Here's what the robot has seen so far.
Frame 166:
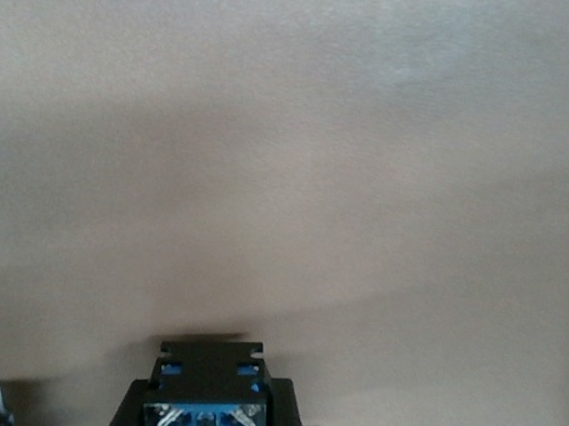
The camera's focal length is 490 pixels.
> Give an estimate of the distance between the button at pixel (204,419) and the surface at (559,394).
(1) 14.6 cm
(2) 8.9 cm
1
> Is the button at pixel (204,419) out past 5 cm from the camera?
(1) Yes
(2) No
1
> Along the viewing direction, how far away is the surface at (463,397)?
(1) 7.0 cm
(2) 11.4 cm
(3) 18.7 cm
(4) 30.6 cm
3
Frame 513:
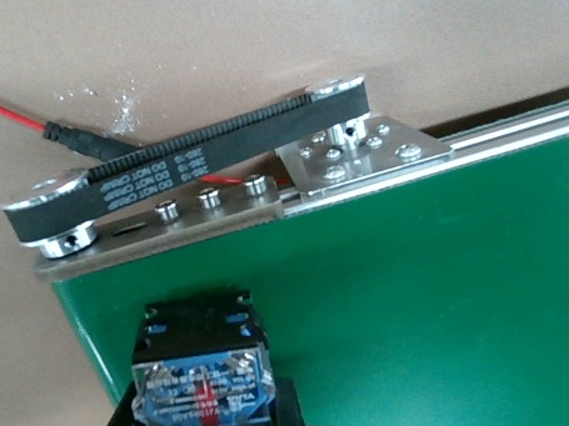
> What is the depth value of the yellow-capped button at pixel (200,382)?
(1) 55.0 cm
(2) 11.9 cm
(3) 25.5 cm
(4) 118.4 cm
2
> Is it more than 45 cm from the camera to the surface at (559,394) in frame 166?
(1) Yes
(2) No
2
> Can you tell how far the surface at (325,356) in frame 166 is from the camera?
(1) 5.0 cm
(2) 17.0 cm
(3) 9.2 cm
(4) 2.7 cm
2
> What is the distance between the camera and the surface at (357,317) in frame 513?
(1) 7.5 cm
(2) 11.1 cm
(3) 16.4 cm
3
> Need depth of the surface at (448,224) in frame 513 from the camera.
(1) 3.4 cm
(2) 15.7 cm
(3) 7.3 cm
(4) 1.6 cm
2
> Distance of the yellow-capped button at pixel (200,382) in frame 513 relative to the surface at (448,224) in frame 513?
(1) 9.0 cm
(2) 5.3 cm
1
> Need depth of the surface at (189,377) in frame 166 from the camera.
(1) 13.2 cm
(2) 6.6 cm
1
